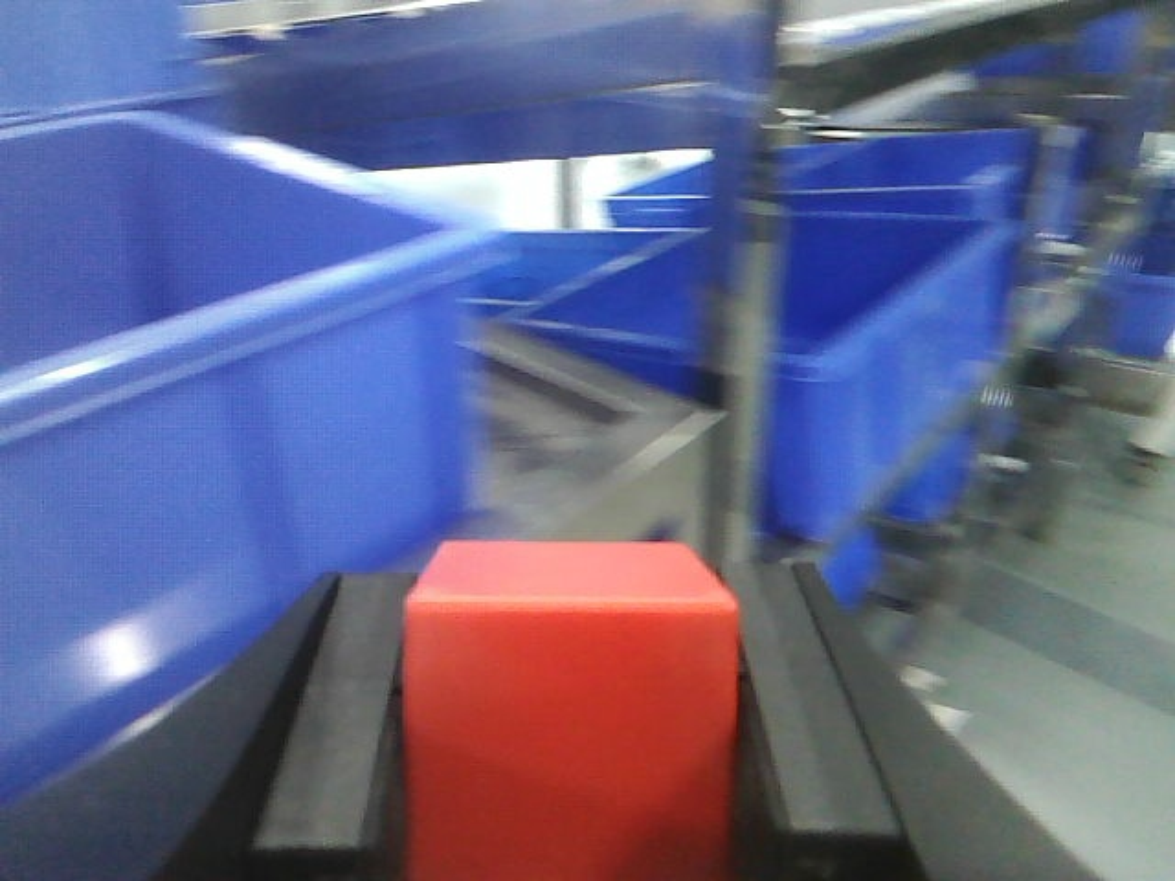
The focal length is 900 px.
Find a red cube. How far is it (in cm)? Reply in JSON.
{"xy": [575, 735], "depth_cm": 9.5}
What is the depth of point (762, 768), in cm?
8.2
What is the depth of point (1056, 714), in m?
1.61
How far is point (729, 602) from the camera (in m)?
0.10
